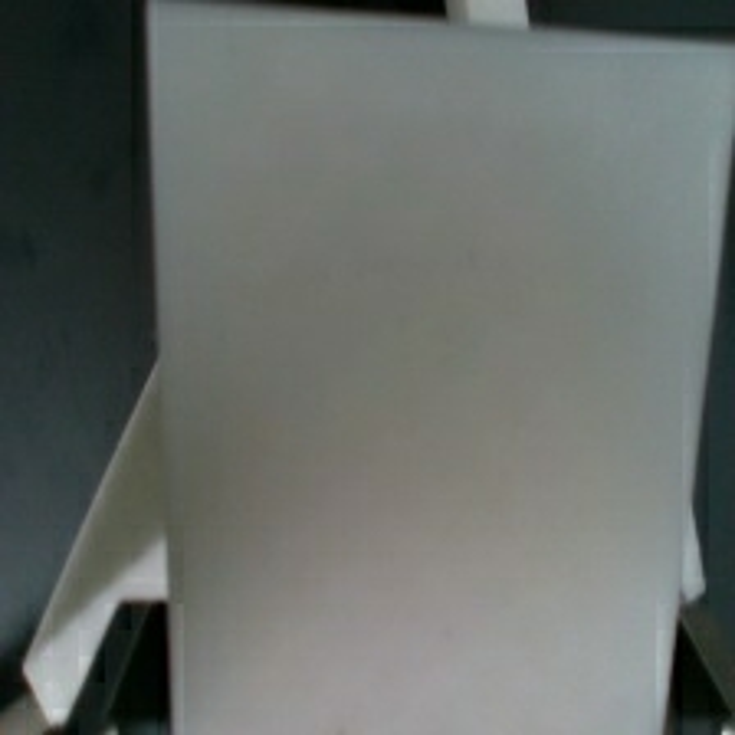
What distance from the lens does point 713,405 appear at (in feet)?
0.844

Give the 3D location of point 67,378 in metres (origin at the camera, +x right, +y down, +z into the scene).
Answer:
(-0.129, 0.004, 0.219)

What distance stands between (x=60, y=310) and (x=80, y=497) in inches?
1.88

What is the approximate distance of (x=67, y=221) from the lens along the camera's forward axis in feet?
0.684

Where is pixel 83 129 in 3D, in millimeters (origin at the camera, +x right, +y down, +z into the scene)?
(-113, -51, 203)

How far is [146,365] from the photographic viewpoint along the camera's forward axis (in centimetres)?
22.2

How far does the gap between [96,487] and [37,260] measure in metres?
0.059

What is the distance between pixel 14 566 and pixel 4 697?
0.127ft

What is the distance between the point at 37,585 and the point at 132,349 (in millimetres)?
78

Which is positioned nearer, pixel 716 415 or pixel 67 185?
pixel 67 185

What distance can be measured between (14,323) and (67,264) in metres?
0.027

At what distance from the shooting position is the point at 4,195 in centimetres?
20.4

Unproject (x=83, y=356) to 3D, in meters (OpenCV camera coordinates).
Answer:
(-0.121, -0.001, 0.218)

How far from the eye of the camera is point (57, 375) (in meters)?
0.219

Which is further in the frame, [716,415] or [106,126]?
[716,415]

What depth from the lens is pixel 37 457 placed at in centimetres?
22.3

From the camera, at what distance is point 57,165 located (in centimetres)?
20.4

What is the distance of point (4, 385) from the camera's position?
21.7cm

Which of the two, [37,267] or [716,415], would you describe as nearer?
[37,267]

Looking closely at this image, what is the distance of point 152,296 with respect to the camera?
21.7cm

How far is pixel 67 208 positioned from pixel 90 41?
38 mm
